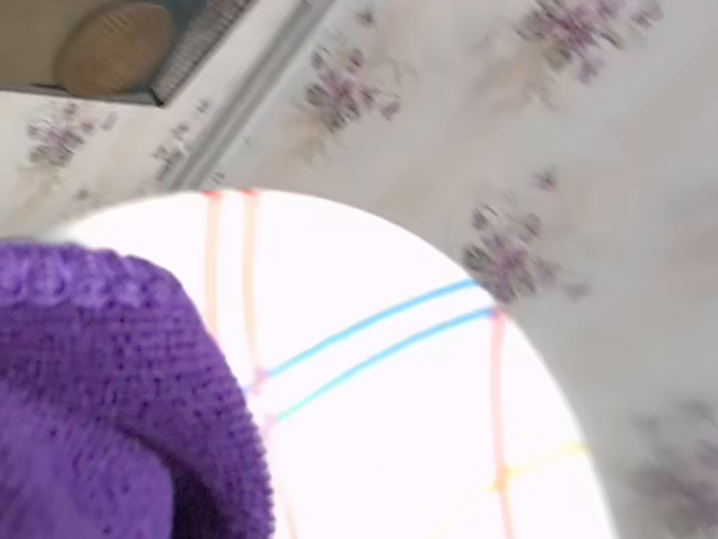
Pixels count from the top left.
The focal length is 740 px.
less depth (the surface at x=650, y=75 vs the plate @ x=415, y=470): plate @ x=415, y=470
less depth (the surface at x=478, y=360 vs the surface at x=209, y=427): surface at x=209, y=427
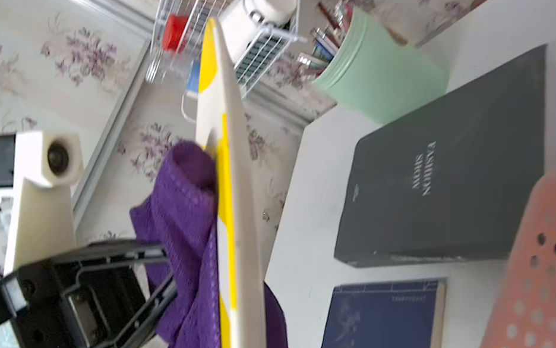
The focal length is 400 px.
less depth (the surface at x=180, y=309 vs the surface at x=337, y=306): surface at x=180, y=309
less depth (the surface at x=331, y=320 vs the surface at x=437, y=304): surface at x=437, y=304
